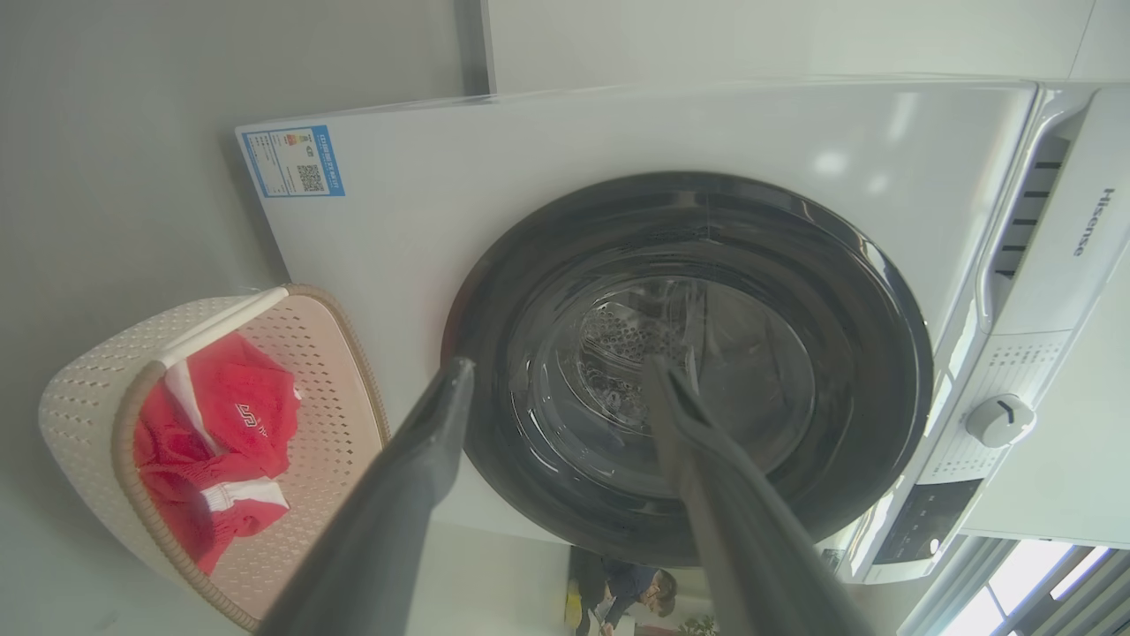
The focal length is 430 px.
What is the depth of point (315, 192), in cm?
44.9
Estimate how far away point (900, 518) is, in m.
0.508
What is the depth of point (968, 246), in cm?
34.7
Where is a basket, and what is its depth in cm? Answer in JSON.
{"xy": [292, 321], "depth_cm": 45.0}
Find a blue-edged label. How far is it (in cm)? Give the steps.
Pixel: (288, 151)
Endpoints: (290, 128), (296, 196)
Apparent size = √((296 - 290)² + (196 - 128)²) = 68 px
True size ≈ 6.7 cm
Distance = focal length · true size / apparent size = 430 · 6.7 / 68 = 42.4 cm
